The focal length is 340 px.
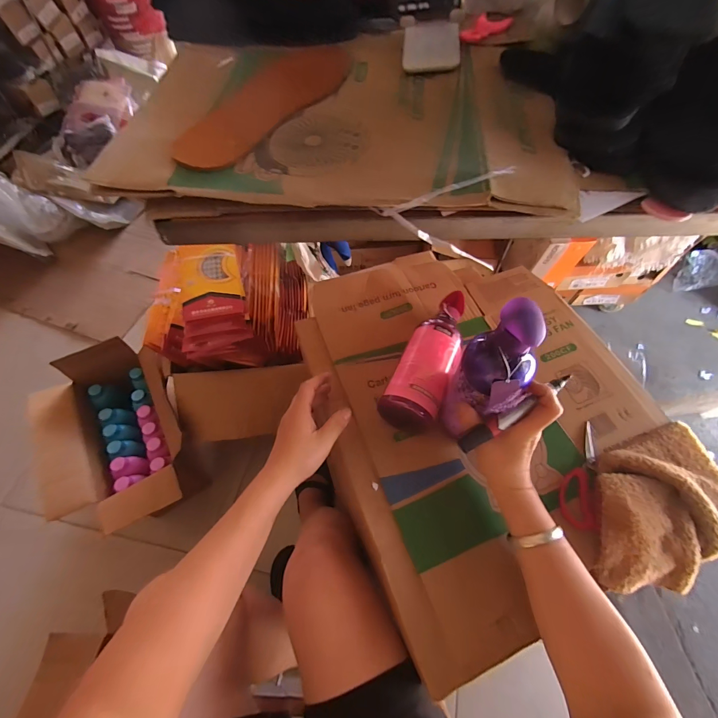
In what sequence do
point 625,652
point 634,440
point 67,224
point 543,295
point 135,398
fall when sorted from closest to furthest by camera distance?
point 625,652, point 634,440, point 543,295, point 135,398, point 67,224

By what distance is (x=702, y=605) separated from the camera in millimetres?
785

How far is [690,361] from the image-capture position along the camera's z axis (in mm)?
1067

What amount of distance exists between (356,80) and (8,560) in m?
1.27

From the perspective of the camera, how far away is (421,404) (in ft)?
1.41

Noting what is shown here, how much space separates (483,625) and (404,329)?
39.2cm

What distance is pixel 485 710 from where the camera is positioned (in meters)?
0.67

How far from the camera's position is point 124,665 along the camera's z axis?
24.3 cm

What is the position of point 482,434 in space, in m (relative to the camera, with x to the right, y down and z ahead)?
(0.135, 0.083, 0.371)

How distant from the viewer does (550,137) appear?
1.063 feet

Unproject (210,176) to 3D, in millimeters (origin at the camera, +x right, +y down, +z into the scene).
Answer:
(-138, -169, 314)

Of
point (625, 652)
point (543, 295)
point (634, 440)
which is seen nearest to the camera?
point (625, 652)

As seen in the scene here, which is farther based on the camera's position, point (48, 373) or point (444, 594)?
point (48, 373)

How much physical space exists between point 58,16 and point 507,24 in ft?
6.90

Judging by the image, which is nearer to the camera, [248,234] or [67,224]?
[248,234]

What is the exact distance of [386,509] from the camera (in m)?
0.42

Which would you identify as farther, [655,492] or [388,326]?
[388,326]

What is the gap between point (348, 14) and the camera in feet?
1.46

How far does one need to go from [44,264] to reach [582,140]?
1.65 metres

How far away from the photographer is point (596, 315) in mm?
1159

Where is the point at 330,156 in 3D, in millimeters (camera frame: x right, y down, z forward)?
(-28, -194, 324)

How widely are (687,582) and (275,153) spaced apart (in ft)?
2.12

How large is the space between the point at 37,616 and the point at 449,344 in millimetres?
1236
